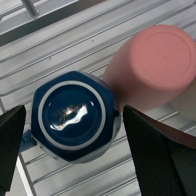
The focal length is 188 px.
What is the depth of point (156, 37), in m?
0.14
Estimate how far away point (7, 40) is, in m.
0.10
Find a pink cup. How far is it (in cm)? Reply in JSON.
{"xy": [156, 63], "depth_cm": 13.5}
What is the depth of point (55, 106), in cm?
12.8
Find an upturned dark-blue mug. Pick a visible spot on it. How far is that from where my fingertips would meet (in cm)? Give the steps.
Where the fingertips would meet: pixel (73, 107), depth ≈ 14.9 cm
Upturned dark-blue mug: pixel (71, 116), depth ≈ 12.6 cm
Forward = object depth - fingertip depth = 12.6 - 14.9 = -2.3 cm
Right of the fingertips ≈ -0.1 cm
Down from the fingertips ≈ 0.3 cm
Distance = √(forward² + right² + down²) = √((-2.3)² + (-0.1)² + 0.3²) = 2.3 cm
